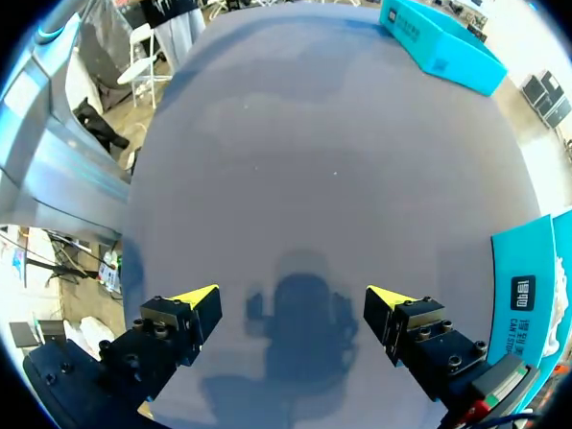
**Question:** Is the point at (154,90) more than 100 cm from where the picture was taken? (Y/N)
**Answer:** Y

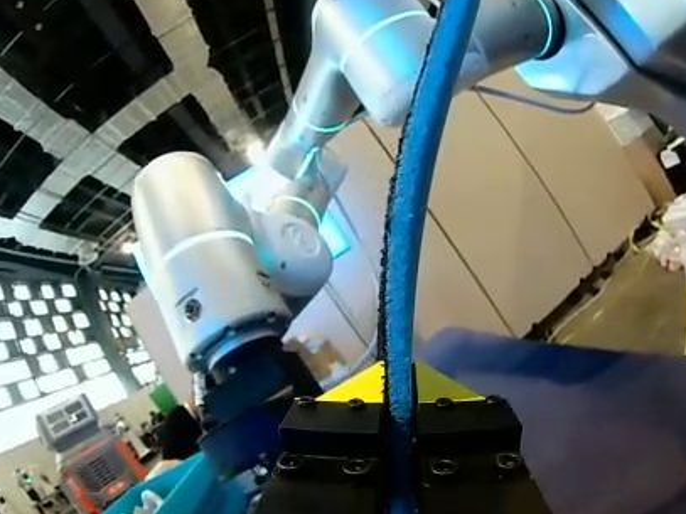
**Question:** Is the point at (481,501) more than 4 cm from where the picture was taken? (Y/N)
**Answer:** Y

